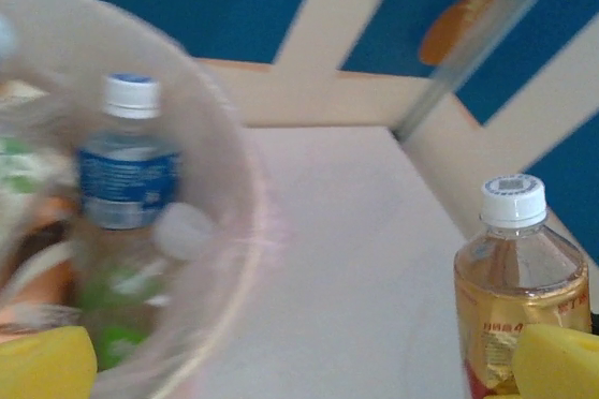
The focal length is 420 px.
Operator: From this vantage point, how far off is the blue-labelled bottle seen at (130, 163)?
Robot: 9.9 inches
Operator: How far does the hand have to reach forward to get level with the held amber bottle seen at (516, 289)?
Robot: 3.9 inches
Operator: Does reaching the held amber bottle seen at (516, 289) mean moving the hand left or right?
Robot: right
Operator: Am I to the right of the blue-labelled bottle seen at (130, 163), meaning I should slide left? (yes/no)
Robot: yes
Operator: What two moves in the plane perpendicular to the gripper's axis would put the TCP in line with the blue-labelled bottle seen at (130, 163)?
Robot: 4.0 inches left; 0.9 inches down
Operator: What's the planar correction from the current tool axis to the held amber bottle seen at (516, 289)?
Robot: 4.3 inches right; 2.5 inches down
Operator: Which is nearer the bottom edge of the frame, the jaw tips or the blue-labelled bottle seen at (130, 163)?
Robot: the jaw tips
